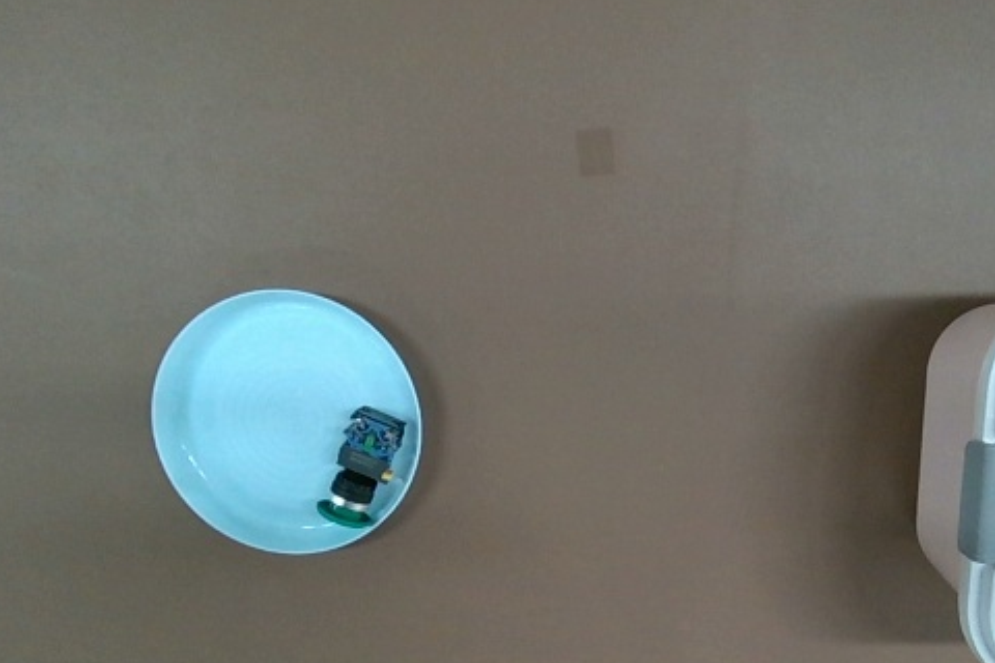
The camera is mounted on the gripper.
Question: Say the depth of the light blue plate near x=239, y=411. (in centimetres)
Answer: 56cm

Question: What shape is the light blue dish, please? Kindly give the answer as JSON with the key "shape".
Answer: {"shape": "round"}

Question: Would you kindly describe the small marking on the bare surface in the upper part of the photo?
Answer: A slightly darker rectangular patch

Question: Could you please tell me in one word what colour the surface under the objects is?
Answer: Brown

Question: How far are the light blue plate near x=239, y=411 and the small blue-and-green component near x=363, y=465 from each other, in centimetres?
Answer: 10cm

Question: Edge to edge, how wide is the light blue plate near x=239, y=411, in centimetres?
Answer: 18cm

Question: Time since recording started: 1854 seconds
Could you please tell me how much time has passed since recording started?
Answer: 1854 seconds

